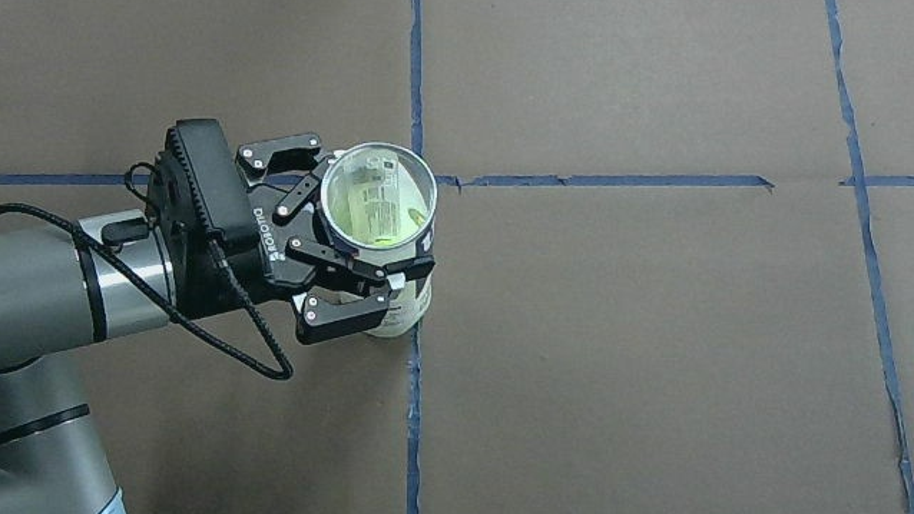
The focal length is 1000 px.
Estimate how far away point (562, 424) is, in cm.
82.1
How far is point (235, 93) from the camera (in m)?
0.93
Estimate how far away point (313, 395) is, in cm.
82.7
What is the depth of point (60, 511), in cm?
64.3
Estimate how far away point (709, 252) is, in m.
0.88
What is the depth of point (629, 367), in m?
0.84
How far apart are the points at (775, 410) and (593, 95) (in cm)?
32.9
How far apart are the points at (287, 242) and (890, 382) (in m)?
0.52
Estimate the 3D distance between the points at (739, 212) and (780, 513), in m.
0.27
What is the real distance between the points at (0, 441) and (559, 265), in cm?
46.2
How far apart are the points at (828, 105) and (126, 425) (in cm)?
69.0
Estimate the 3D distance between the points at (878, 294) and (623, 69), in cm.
30.4
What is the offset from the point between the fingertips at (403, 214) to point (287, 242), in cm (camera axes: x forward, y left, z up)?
-5.2, 7.3, -2.3
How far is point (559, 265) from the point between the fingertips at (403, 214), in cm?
21.3
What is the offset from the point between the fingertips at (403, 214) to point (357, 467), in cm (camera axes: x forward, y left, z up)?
10.5, 4.1, -19.5
